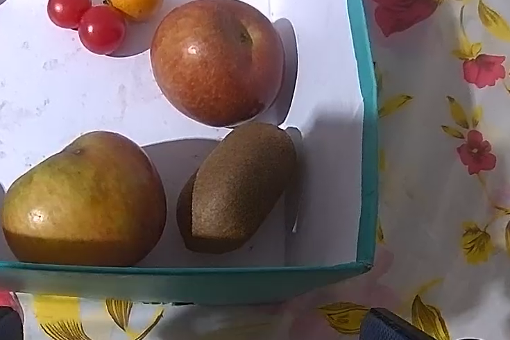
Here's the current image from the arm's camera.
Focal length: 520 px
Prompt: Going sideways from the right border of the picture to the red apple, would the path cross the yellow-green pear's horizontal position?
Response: no

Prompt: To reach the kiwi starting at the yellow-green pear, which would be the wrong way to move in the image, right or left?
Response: left

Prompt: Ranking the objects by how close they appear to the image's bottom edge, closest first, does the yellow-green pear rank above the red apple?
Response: yes

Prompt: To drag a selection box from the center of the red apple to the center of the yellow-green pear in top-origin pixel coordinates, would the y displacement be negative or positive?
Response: positive

